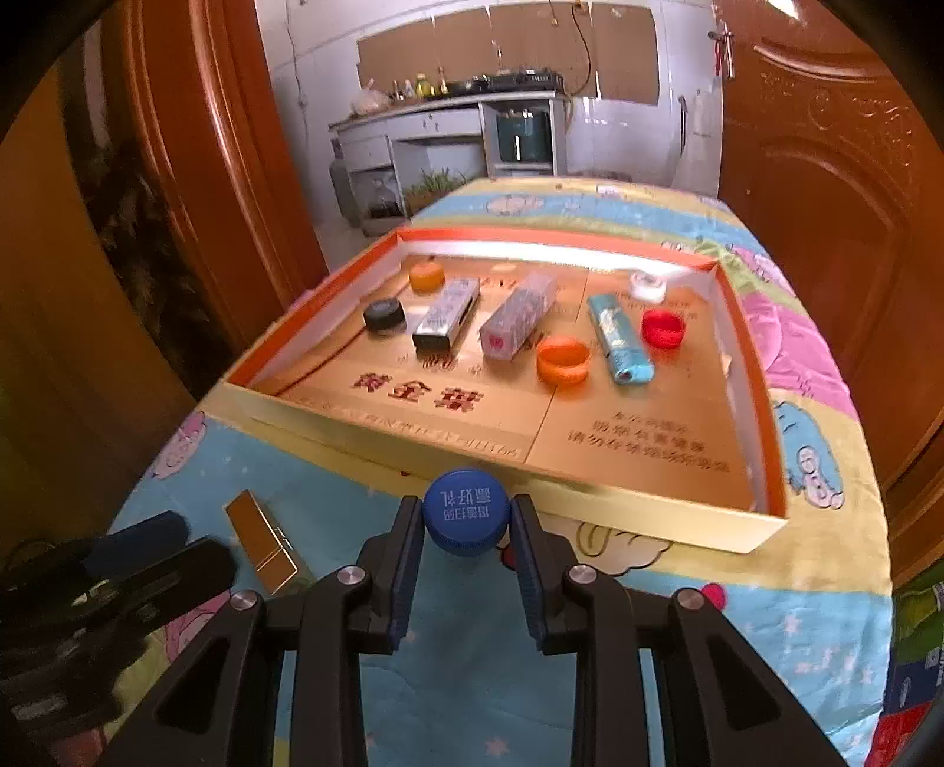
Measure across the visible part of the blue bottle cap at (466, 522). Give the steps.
Actual size ≈ 3.0 cm
Endpoints: (466, 469), (466, 557)
Size in the image = 557 - 469 = 88 px
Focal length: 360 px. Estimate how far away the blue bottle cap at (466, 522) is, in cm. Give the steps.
Depth = focal length · actual size / size in the image = 360 · 3.0 / 88 = 12.3 cm
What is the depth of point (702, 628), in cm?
5.4
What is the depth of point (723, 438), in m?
0.15
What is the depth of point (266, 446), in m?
0.20
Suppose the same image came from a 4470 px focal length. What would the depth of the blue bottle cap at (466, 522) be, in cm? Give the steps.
Depth = focal length · actual size / size in the image = 4470 · 3.0 / 88 = 152.4 cm
